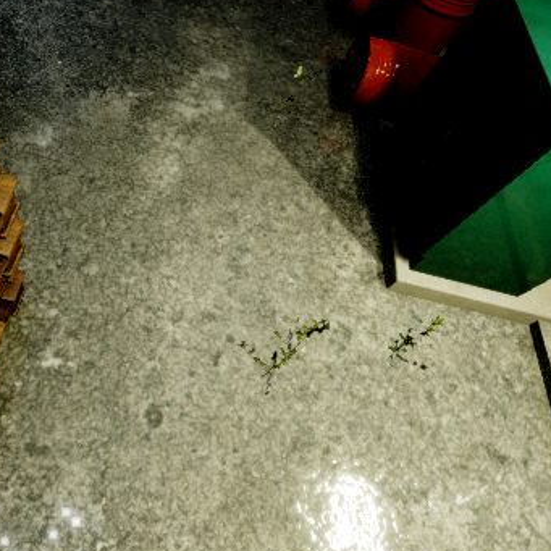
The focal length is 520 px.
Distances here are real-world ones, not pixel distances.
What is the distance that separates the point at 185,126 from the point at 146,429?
214cm

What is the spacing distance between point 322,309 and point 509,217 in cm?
119

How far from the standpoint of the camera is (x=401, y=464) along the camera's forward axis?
3217mm

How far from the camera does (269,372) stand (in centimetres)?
304

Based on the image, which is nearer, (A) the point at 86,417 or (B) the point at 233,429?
(A) the point at 86,417

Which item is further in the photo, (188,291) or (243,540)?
(188,291)

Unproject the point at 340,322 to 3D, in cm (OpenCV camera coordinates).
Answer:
(38, 27, 348)

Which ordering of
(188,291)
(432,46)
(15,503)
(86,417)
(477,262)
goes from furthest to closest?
(432,46) > (477,262) > (188,291) > (86,417) > (15,503)

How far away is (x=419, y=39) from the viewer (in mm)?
4386

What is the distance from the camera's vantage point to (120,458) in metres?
2.66

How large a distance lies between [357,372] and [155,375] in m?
1.22

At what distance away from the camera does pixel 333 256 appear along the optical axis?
146 inches

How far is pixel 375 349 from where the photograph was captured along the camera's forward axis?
137 inches

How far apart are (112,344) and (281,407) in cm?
101

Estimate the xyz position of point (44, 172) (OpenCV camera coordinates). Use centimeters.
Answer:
(-152, -67, 316)

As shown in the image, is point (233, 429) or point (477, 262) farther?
point (477, 262)

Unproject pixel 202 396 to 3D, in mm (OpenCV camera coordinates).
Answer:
(-416, 643, 2947)

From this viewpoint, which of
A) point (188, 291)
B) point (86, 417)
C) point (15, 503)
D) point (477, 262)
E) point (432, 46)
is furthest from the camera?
point (432, 46)

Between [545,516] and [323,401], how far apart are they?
1334 mm

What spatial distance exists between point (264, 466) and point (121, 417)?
780 mm

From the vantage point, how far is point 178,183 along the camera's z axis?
350 centimetres

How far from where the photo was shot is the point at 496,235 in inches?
128

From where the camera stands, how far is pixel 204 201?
351cm
